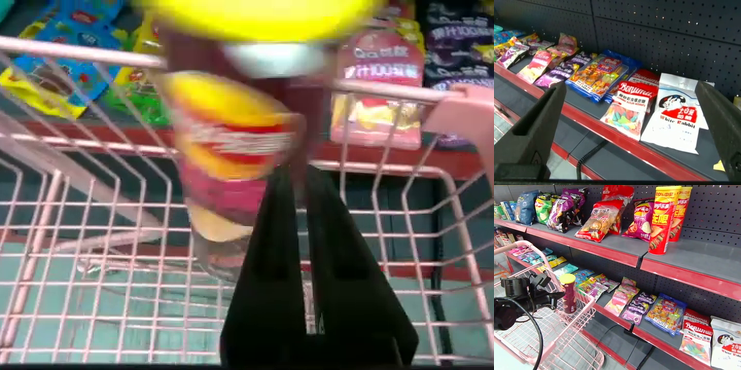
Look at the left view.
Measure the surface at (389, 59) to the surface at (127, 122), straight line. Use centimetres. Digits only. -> 32.5
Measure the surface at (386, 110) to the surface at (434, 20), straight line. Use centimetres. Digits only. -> 19.6
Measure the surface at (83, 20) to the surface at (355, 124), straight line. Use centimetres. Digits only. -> 37.0
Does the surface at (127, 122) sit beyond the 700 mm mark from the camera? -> no
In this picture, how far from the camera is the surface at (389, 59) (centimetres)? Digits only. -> 39.4
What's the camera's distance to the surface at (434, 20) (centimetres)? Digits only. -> 45.5
